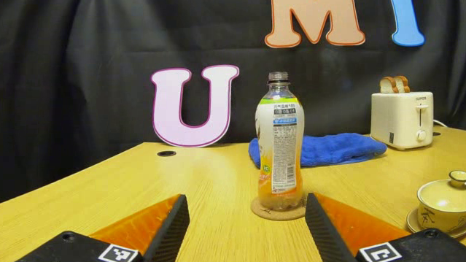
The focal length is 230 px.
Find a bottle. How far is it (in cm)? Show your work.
Position in the image: (278, 120)
Opposite edges: (258, 140), (302, 140)
Apparent size = 302 - 258 = 44 px
Actual size ~ 5.3 cm
Distance from the camera = focal length * actual size / apparent size = 230 * 5.3 / 44 = 27.7 cm
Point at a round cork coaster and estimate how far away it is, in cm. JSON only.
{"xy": [272, 214], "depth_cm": 27.1}
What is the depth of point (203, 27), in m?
0.713
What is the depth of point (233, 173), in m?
0.460
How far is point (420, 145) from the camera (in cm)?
46.4
